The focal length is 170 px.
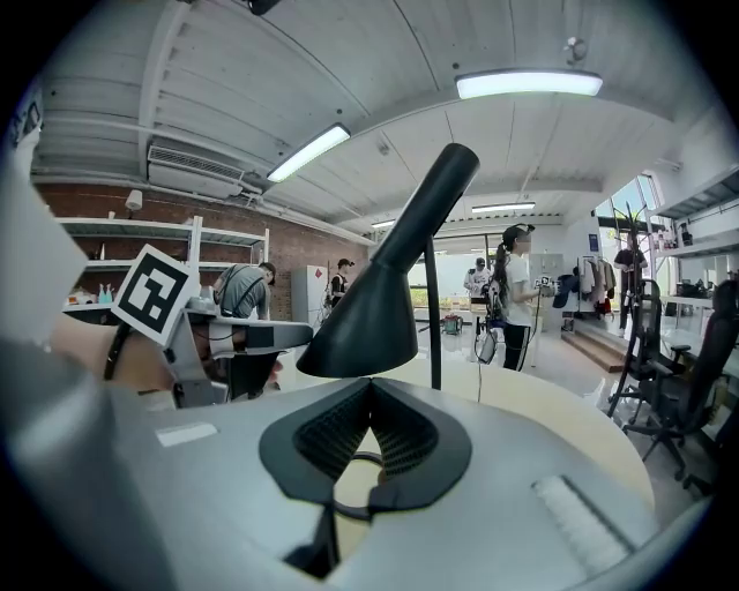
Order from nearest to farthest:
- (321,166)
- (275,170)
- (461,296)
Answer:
(275,170) → (321,166) → (461,296)

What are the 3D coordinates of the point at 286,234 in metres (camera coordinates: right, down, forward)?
(-1.642, -1.119, 3.073)

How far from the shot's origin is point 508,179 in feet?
6.619

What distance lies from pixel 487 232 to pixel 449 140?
2.973 meters

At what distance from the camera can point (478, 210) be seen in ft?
8.525

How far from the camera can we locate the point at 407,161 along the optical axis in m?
1.988

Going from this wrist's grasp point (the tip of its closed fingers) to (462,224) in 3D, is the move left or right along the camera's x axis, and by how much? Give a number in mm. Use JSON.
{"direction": "right", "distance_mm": 2260}

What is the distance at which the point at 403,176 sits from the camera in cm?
234.2

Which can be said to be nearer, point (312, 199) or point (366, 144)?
point (366, 144)

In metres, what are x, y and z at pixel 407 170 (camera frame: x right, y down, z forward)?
(0.501, -1.778, 2.199)

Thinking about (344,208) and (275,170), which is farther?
(344,208)

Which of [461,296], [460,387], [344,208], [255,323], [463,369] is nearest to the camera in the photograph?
[255,323]

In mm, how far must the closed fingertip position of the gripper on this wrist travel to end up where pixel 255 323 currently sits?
97

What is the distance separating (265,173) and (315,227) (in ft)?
5.381

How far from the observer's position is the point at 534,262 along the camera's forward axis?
309.6 cm

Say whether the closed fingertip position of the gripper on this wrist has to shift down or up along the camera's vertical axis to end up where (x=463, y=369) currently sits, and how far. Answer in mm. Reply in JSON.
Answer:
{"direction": "down", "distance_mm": 265}

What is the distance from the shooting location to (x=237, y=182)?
1752 mm

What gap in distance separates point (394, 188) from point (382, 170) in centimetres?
56.7

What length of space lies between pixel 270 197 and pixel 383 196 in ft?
6.832

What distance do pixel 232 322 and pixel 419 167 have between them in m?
2.799

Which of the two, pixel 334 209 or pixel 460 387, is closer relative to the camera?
pixel 460 387

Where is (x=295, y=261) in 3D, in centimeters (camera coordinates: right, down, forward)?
(-151.8, -62.1, 323.6)

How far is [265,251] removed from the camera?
2142mm

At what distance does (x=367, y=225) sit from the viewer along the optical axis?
14.076ft

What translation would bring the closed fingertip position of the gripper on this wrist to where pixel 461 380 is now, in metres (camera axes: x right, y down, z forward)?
(0.337, 0.271, 0.461)

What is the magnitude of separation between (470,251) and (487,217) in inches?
36.75

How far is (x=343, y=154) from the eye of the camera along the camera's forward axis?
1.836 m
